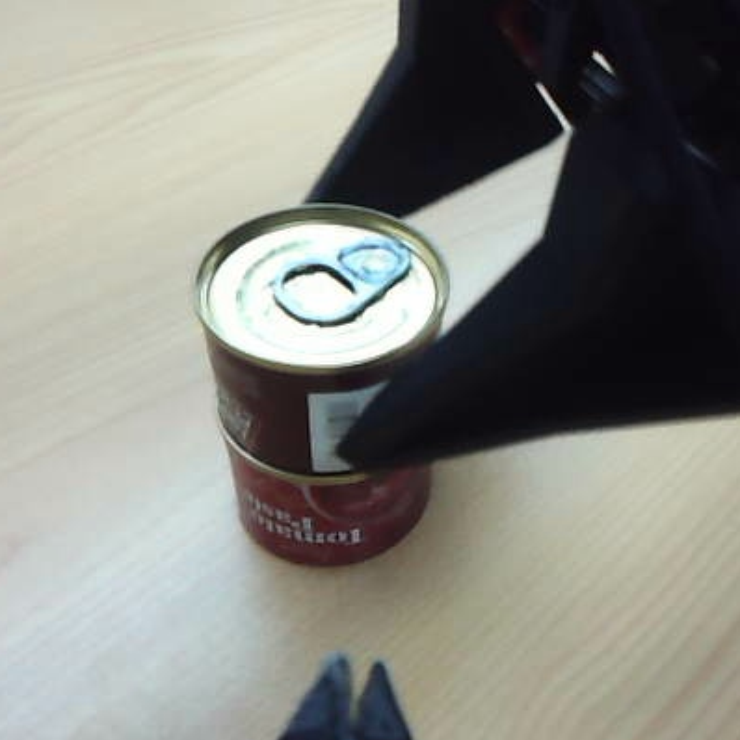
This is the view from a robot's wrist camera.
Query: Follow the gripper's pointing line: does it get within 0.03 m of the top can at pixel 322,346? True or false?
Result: True.
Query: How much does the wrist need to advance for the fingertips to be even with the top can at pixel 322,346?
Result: ~8.7 cm.
